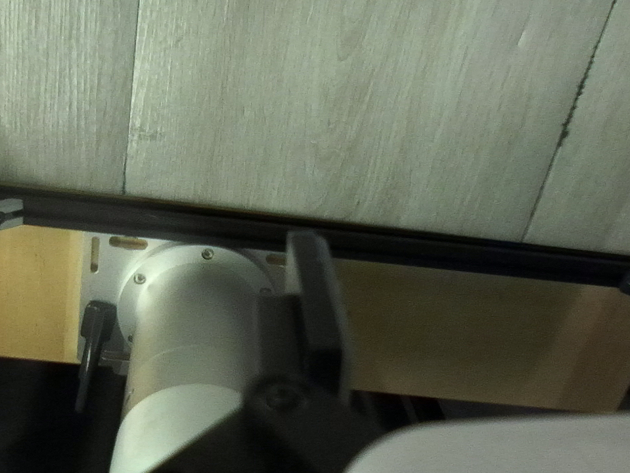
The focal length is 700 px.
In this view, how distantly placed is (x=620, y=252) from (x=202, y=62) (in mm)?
358

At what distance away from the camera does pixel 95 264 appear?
523 mm

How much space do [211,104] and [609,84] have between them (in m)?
0.28

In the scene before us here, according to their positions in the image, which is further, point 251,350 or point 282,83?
point 282,83

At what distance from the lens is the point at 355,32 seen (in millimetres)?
474

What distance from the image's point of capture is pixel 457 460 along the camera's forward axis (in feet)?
0.26

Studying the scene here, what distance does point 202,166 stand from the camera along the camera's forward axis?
0.50 meters

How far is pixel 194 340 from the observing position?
1.380ft

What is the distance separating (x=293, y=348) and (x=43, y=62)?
396mm

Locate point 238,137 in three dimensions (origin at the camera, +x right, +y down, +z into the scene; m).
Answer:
(-0.055, -0.070, 0.495)

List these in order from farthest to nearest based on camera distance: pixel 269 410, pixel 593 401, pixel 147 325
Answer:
1. pixel 593 401
2. pixel 147 325
3. pixel 269 410

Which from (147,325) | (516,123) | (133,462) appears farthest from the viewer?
(516,123)

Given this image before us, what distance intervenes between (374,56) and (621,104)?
18.1 cm

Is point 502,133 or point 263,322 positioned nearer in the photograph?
point 263,322

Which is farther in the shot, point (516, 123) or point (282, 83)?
point (516, 123)

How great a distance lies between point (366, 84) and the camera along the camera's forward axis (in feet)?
1.61

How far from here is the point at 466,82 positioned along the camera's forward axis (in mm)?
501

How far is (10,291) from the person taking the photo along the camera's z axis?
530mm

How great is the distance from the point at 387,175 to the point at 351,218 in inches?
1.65

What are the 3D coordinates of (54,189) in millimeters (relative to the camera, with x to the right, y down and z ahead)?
(-188, -34, 493)

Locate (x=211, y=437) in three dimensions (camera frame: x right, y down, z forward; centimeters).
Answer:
(-1.6, 3.0, 10.5)

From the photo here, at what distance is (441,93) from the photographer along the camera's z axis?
50.2 cm

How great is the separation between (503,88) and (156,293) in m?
0.28
